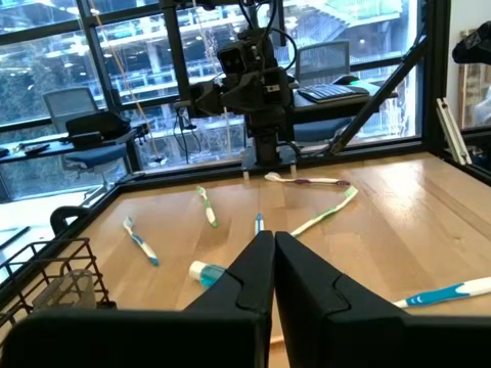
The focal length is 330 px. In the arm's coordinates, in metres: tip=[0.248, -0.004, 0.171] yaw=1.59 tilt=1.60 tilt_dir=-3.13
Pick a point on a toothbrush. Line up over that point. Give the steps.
Toothbrush: at (479, 286)
Spot straight below the gripper: below the image
Gap right in the image ≈ 0.203 m
Gap up in the image ≈ 0.179 m
Image right, in the arm's axes = (cos(yaw), sin(yaw)) = (cos(1.59), sin(1.59)) = (-0.019, 1.000)
Image up, in the arm's axes = (-sin(yaw), cos(yaw)) = (-1.000, -0.019)
Move = gap right * image right + gap up * image up = 0.203 * (-0.019, 1.000) + 0.179 * (-1.000, -0.019) = (-0.183, 0.200) m
Target = tip + move = (0.248, -0.004) + (-0.183, 0.200) = (0.065, 0.196) m
Length of the move = sqrt((-0.183)^2 + 0.200^2) = 0.271 m
Lined up already (within 0.02 m)? 0.271 >= 0.02, so no
